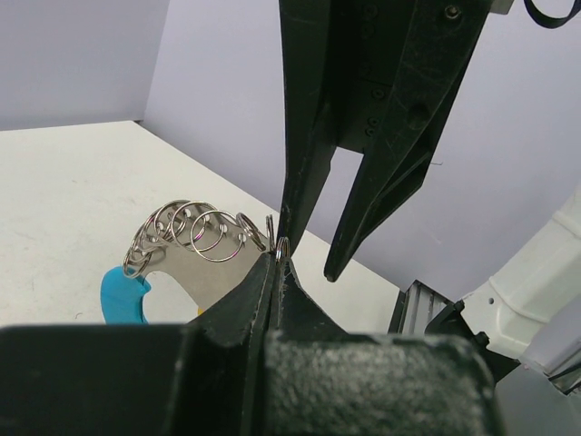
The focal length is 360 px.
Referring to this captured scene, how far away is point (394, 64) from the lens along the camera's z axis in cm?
14.6

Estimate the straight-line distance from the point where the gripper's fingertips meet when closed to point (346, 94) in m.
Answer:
0.085

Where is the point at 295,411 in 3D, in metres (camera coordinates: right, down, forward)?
(0.001, 0.016, 0.029)

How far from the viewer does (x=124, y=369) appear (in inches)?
1.24

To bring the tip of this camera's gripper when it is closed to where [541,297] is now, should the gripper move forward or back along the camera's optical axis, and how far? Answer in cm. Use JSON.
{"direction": "forward", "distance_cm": 18.7}

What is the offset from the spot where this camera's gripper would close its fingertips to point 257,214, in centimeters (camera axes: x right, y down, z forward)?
(-5.6, -3.1, 55.0)

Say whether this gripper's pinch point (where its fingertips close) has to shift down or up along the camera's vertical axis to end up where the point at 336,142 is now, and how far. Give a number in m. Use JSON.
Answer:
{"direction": "up", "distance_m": 0.060}

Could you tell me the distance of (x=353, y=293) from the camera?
61.2 cm

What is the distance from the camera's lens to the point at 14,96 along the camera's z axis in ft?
1.938

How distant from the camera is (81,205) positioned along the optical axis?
514mm

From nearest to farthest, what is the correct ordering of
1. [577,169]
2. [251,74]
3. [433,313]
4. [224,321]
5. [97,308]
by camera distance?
[224,321] → [97,308] → [577,169] → [433,313] → [251,74]

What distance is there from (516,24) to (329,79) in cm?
56.4

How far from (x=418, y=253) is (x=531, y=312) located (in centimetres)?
36.5

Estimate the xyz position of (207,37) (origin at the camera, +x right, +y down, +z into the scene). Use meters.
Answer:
(-0.171, -0.388, 0.747)

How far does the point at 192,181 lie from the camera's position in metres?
0.706

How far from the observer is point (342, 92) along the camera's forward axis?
0.163 metres

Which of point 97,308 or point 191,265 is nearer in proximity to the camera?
point 191,265

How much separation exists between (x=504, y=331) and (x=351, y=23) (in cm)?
34.0

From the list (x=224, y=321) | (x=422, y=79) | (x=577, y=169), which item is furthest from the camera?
(x=577, y=169)

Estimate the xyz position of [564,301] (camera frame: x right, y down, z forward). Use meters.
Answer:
(0.262, 0.075, 0.335)

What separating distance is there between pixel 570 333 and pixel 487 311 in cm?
39.9

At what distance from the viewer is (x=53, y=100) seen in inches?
25.64

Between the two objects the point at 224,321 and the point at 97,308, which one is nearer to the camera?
the point at 224,321

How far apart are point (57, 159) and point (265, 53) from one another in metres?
0.426

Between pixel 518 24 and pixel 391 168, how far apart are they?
1.874 ft

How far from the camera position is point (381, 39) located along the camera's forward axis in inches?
5.52

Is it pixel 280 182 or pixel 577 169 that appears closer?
pixel 577 169
